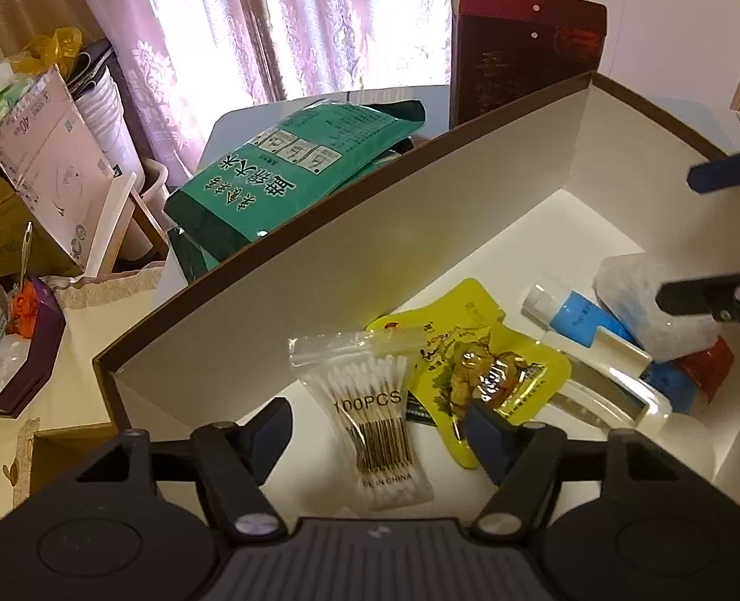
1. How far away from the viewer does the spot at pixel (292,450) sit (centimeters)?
Somewhere near 22.5 cm.
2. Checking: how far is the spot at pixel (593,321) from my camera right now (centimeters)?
Looks like 22.6 cm.
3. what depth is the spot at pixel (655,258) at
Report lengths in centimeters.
23.7 cm or so.
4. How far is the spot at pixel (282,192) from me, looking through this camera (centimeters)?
Estimated at 29.6 cm.
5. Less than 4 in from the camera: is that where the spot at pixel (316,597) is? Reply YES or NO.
YES
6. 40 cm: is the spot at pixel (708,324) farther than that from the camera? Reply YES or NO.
NO
